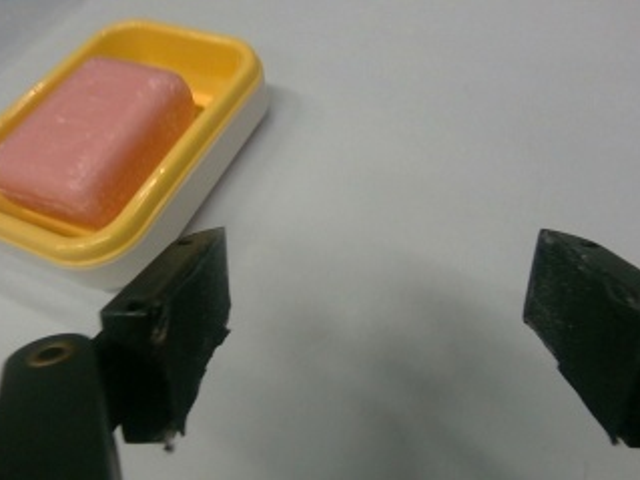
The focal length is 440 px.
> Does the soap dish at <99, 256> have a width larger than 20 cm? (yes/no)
No.
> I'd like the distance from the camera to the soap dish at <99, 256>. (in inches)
5.9
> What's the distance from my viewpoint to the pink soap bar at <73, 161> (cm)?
16.4
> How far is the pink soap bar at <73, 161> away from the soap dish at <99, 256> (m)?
0.041
